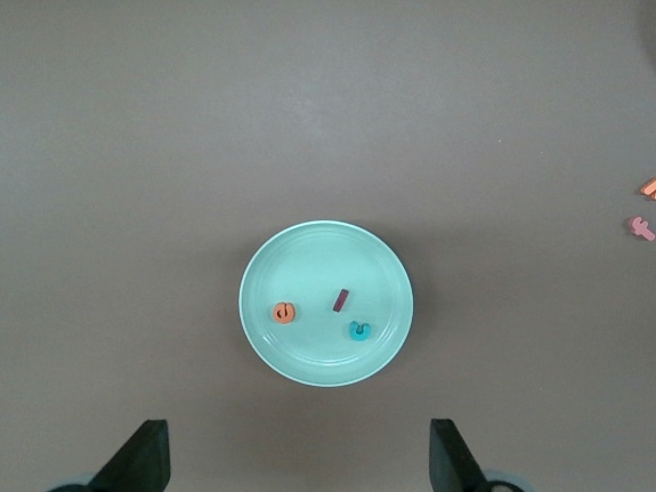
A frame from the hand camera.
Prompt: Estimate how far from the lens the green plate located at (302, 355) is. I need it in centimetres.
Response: 53.0 centimetres

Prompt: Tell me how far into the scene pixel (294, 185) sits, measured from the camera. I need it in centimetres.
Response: 50.1 centimetres

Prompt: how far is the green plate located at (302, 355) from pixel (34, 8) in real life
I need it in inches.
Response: 18.8 inches

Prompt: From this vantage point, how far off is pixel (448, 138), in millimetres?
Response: 486 millimetres

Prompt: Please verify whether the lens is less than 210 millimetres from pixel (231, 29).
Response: No

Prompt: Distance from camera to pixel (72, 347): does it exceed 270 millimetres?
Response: Yes

